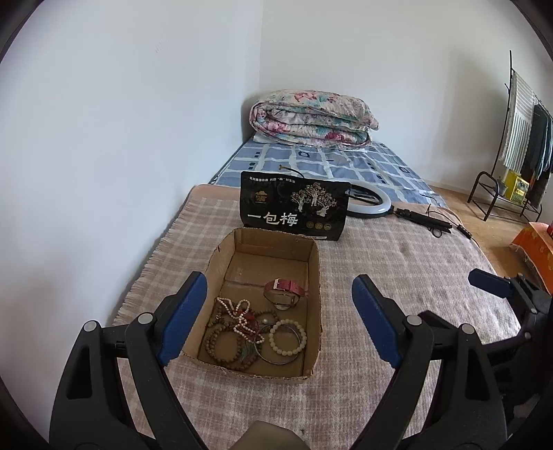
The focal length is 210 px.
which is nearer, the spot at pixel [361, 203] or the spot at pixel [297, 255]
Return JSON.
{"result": "spot at pixel [297, 255]"}
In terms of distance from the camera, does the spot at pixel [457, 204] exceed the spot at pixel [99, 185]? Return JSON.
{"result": true}
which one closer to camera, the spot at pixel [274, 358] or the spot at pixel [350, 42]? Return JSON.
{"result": "spot at pixel [274, 358]"}
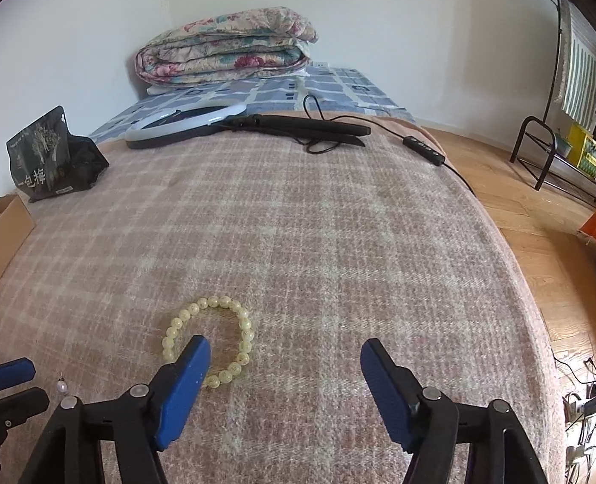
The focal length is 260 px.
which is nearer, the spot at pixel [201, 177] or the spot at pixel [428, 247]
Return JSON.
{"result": "spot at pixel [428, 247]"}
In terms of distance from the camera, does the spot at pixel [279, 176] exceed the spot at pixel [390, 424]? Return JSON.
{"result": true}
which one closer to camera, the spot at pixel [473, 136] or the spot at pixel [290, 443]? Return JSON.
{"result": "spot at pixel [290, 443]"}
